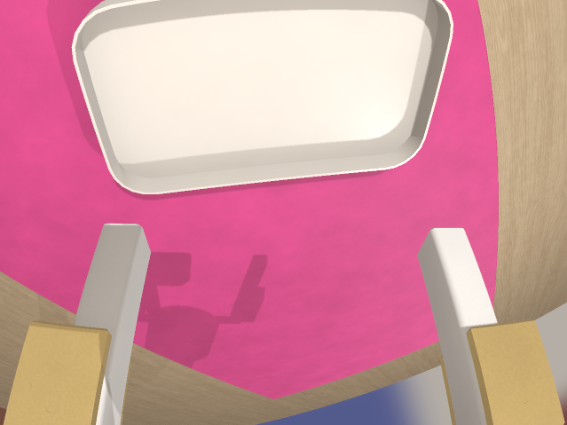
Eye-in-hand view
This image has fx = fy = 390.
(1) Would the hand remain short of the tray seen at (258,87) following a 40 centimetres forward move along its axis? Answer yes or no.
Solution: no
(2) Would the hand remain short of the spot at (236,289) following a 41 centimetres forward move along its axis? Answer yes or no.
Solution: no
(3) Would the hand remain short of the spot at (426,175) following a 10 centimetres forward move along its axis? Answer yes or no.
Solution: yes
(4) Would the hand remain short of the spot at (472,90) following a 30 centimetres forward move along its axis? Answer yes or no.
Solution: no
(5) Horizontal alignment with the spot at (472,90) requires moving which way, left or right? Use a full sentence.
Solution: The spot at (472,90) is positioned to the gripper's right.
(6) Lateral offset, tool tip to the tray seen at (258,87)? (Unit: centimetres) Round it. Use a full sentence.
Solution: Seen from the wrist camera, the tray seen at (258,87) is offset from the fingertips by 1 centimetre to the left.
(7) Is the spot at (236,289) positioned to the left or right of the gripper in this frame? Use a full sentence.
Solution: To line up with the spot at (236,289), the gripper must shift left.
